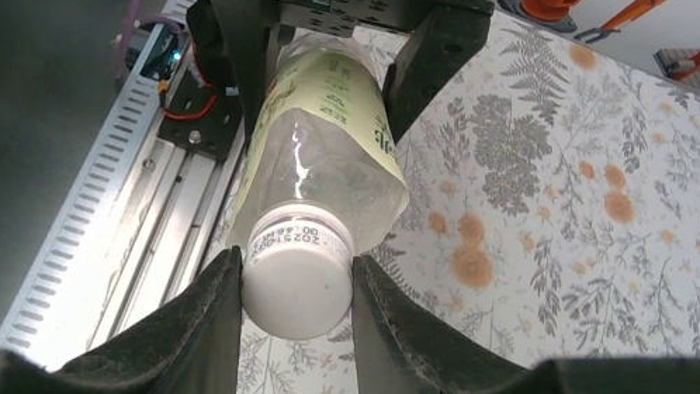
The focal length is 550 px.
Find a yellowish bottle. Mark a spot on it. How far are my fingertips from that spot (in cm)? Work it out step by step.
Where the fingertips would meet: at (298, 266), depth: about 14.9 cm
Yellowish bottle: at (323, 134), depth: about 17.6 cm
Forward = object depth - fingertip depth = 17.6 - 14.9 = 2.7 cm
Right of the fingertips: about 0.8 cm
Down from the fingertips: about -3.8 cm
Distance = sqrt(forward^2 + right^2 + down^2) = sqrt(2.7^2 + 0.8^2 + (-3.8)^2) = 4.7 cm
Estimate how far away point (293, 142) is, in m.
0.176
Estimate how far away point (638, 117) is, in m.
0.712
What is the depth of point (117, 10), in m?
0.581
